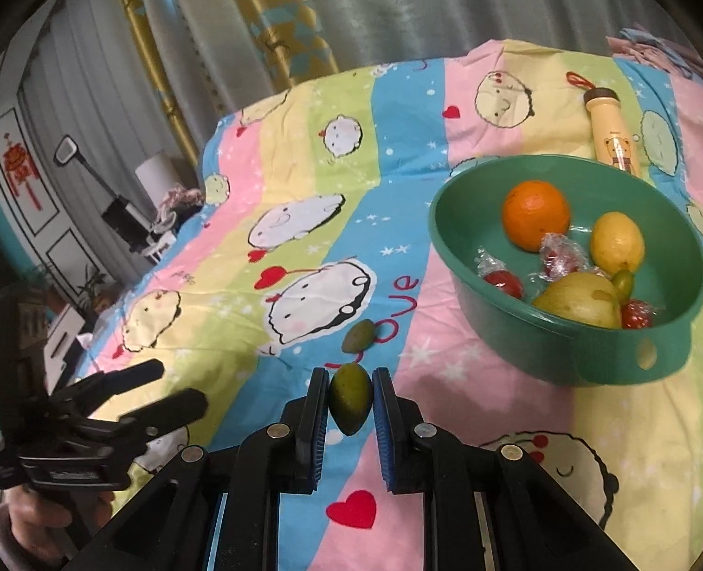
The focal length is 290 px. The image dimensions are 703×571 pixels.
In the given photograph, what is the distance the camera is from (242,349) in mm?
251

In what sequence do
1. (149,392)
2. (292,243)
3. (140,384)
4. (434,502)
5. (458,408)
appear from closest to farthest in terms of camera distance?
(434,502) < (458,408) < (140,384) < (149,392) < (292,243)

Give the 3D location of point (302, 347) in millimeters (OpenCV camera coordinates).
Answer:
(-40, 51, 230)

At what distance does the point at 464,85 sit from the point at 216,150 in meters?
0.53

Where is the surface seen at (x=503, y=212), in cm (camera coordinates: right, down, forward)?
(13.1, -6.5, 21.9)

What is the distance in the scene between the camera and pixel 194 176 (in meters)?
1.08

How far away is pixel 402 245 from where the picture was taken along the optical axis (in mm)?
290

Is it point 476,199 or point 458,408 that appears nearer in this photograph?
point 458,408

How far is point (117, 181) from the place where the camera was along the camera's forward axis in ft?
3.70

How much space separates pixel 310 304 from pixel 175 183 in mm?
1117

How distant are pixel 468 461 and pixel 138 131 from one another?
1.57m

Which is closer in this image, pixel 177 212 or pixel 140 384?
pixel 140 384

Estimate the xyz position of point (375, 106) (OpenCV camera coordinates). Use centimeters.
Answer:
(4.0, -29.5, 40.4)

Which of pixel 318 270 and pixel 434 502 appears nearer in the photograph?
pixel 434 502

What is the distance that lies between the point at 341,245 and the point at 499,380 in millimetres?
230

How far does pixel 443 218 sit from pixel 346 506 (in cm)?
19.4

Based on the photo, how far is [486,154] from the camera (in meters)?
0.37

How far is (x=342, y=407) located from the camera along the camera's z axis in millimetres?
103

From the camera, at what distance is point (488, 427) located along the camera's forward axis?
0.444ft

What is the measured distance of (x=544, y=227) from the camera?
0.19 metres

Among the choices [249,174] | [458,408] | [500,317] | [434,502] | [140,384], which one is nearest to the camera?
[434,502]

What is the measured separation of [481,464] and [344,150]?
0.50 metres

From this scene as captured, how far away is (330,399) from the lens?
10.8 centimetres
